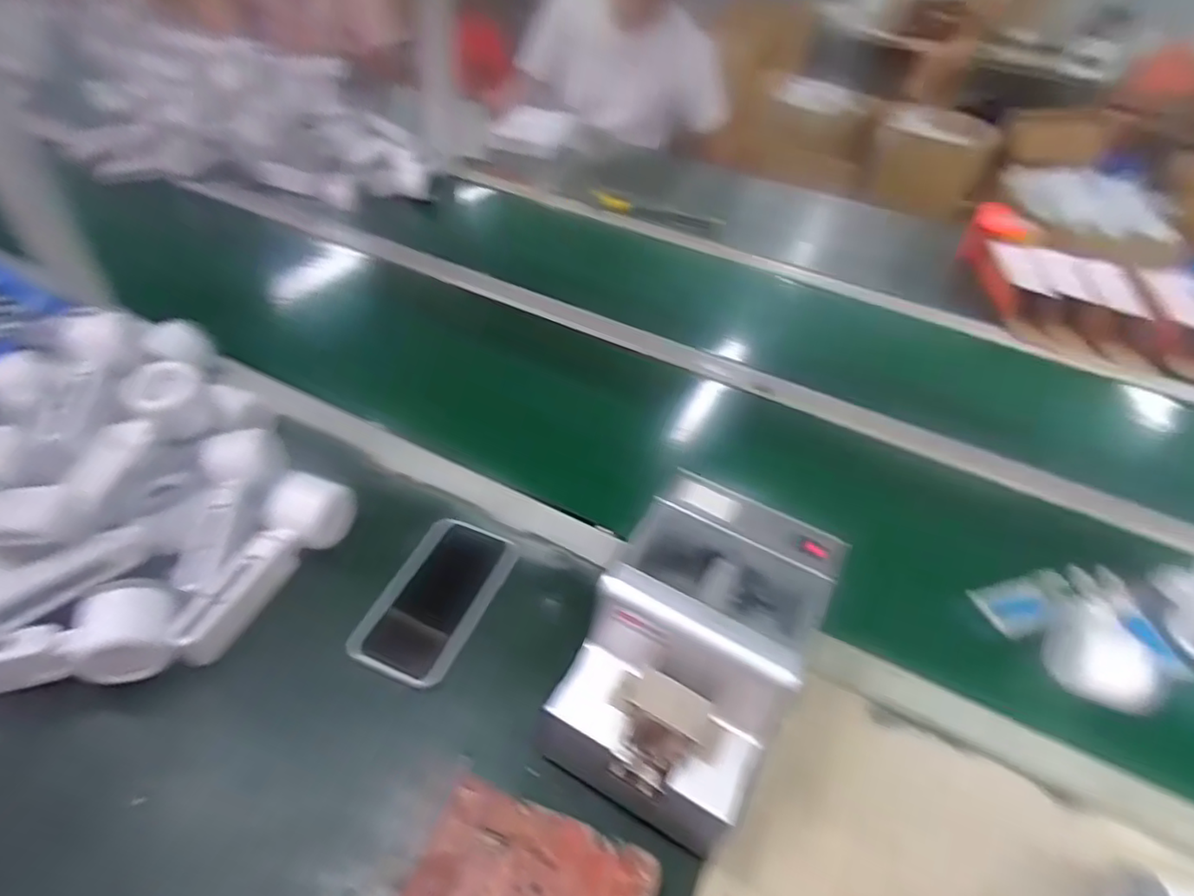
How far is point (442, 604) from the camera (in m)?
0.506
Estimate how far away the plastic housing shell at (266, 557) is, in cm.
49.5
